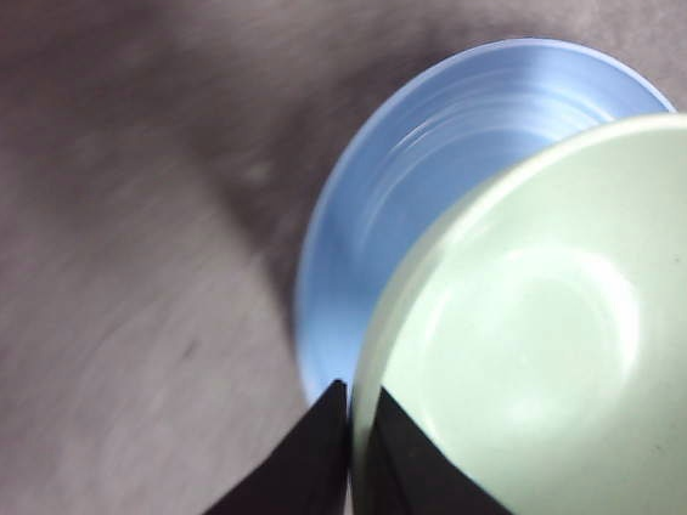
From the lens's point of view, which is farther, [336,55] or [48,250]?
[336,55]

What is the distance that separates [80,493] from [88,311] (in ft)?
0.216

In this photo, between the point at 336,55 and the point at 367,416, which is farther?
the point at 336,55

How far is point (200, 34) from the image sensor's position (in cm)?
20.5

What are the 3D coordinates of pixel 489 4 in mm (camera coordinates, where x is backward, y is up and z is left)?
(-238, 109, -63)

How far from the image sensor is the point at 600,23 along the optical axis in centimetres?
25.4

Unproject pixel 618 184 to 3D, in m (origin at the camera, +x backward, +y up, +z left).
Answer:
(-0.141, 0.019, -0.071)

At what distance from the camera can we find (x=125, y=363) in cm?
20.3

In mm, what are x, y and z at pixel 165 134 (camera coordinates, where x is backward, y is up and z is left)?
(-203, 45, 64)

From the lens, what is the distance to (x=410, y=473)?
0.268ft

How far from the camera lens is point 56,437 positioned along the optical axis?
19.7 cm

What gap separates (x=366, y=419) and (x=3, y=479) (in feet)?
0.518

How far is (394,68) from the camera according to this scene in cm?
22.7

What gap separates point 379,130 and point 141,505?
16.4cm

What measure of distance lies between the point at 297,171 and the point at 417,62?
0.069 metres

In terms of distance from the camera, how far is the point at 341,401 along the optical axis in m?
0.109

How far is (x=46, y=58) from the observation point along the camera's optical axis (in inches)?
7.52

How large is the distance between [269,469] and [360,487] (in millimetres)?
27

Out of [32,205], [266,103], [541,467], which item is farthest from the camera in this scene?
[266,103]

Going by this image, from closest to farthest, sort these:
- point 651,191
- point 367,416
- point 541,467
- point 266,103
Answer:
point 367,416
point 651,191
point 541,467
point 266,103

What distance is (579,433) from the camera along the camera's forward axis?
17.4 cm

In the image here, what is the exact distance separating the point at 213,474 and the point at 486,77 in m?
0.189
